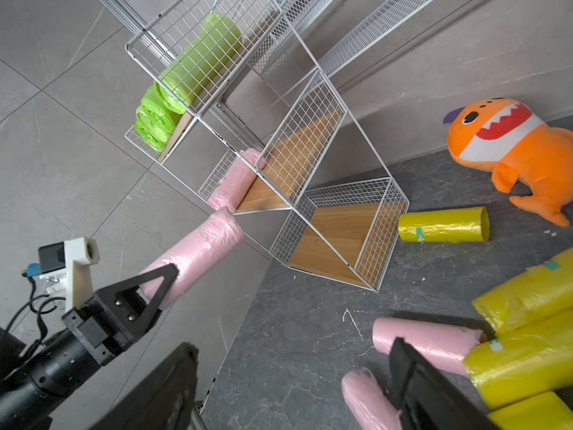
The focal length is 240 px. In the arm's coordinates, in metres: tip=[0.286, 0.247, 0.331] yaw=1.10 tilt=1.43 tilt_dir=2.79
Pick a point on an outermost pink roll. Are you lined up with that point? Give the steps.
Outermost pink roll: at (202, 248)
Spot straight below the gripper: below the picture
Error right in the picture ≈ -0.167 m
Error up in the picture ≈ 0.172 m
Picture right, in the arm's axes = (cos(yaw), sin(yaw)) = (cos(1.10), sin(1.10)) = (0.454, 0.891)
Picture up, in the arm's axes = (-sin(yaw), cos(yaw)) = (-0.891, 0.454)
Move = error right · picture right + error up · picture up = -0.167 · (0.454, 0.891) + 0.172 · (-0.891, 0.454) = (-0.229, -0.071) m
Target = tip + move = (0.286, 0.247) + (-0.229, -0.071) = (0.057, 0.176) m
Length of the move = √((-0.229)² + (-0.071)²) = 0.240 m
Lined up (within 0.02 m)? 0.240 ≥ 0.02, so no
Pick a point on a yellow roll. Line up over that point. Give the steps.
Yellow roll: at (562, 285)
Spot straight below the gripper: below the picture
Error right in the picture ≈ 0.138 m
Error up in the picture ≈ 0.119 m
Picture right, in the arm's axes = (cos(yaw), sin(yaw)) = (cos(1.10), sin(1.10)) = (0.454, 0.891)
Picture up, in the arm's axes = (-sin(yaw), cos(yaw)) = (-0.891, 0.454)
Move = error right · picture right + error up · picture up = 0.138 · (0.454, 0.891) + 0.119 · (-0.891, 0.454) = (-0.043, 0.177) m
Target = tip + move = (0.286, 0.247) + (-0.043, 0.177) = (0.243, 0.424) m
Length of the move = √((-0.043)² + 0.177²) = 0.182 m
Lined up already (within 0.02 m)? 0.182 ≥ 0.02, so no
